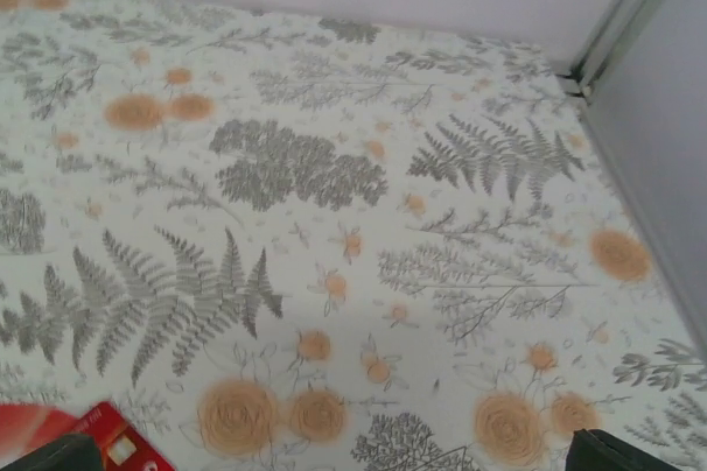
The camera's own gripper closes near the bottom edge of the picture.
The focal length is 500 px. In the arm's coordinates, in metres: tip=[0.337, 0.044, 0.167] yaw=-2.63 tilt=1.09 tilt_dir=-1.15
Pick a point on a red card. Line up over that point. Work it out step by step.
Red card: pixel (138, 469)
Where the gripper would land: below the picture
Gap right in the picture ≈ -0.069 m
Gap up in the picture ≈ 0.038 m
Picture right, in the arm's axes = (cos(yaw), sin(yaw)) = (cos(-2.63), sin(-2.63)) = (-0.872, -0.490)
Picture up, in the arm's axes = (-sin(yaw), cos(yaw)) = (0.490, -0.872)
Move = gap right × picture right + gap up × picture up = -0.069 × (-0.872, -0.490) + 0.038 × (0.490, -0.872) = (0.079, 0.001) m
Goal = tip + move = (0.337, 0.044) + (0.079, 0.001) = (0.416, 0.045) m
Distance to move = √(0.079² + 0.001²) = 0.079 m
Lined up before the move (within 0.02 m)? 0.079 ≥ 0.02, so no
